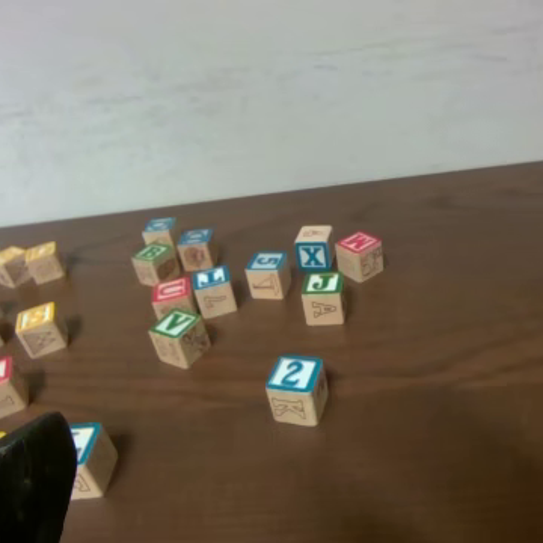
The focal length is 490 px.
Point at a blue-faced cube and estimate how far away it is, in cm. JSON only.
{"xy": [211, 279], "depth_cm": 41.0}
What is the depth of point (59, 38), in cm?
54.0
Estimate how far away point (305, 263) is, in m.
0.452
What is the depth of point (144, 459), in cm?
30.1
